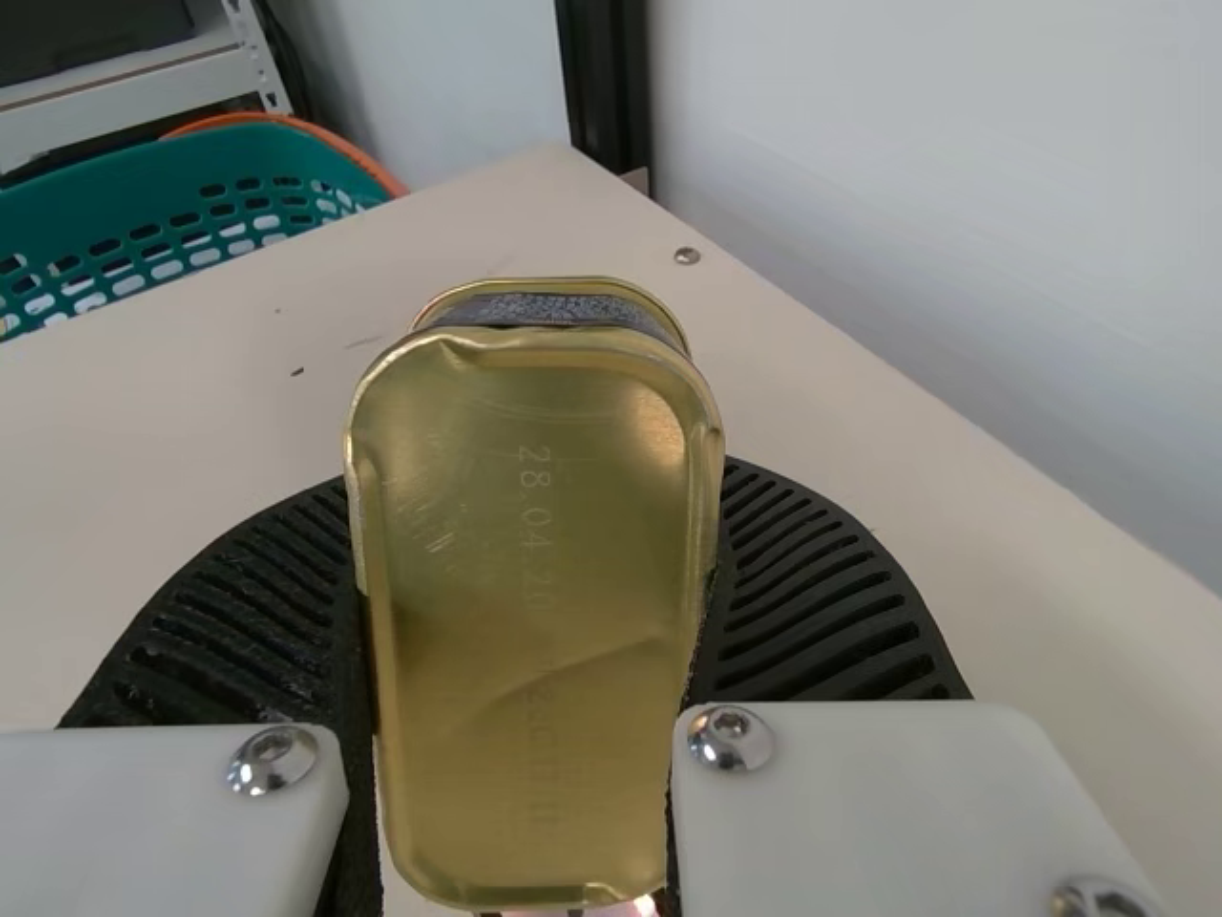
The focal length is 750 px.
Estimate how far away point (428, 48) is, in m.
0.74
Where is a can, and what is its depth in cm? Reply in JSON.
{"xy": [531, 440], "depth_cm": 8.8}
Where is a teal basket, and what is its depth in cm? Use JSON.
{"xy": [100, 230], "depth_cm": 64.4}
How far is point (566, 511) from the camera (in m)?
0.09
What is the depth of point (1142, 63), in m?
0.25
